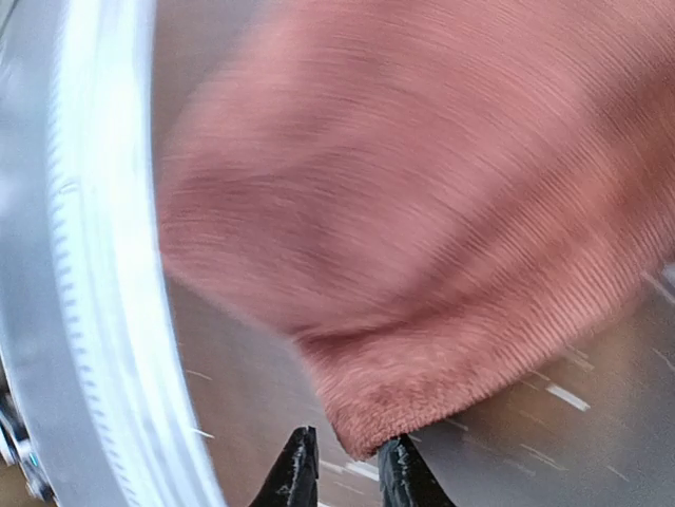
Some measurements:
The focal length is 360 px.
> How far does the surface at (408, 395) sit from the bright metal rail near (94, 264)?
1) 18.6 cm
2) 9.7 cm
1)
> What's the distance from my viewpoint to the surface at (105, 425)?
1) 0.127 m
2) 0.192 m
2)
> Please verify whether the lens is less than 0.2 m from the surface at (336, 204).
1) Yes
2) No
1)
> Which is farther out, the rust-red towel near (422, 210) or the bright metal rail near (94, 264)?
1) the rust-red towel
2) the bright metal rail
2)
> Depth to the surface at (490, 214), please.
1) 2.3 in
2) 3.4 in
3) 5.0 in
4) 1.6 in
2)
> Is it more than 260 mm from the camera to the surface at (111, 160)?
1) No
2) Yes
1)
